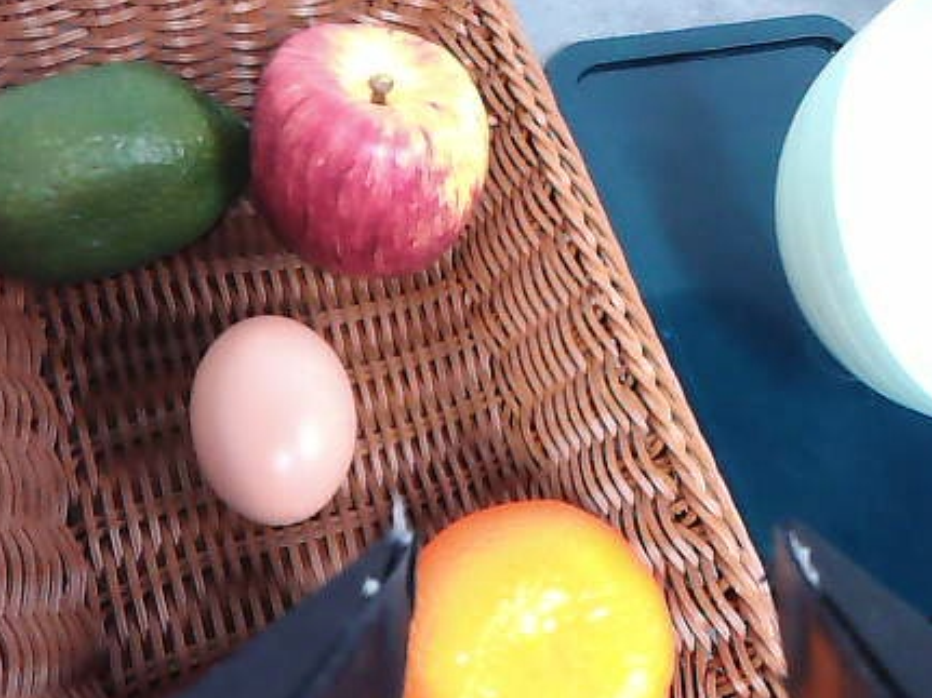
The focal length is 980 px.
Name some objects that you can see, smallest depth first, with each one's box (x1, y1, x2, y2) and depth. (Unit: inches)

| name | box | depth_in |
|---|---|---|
| brown egg | [190, 316, 357, 525] | 10.4 |
| red apple | [251, 24, 489, 277] | 10.7 |

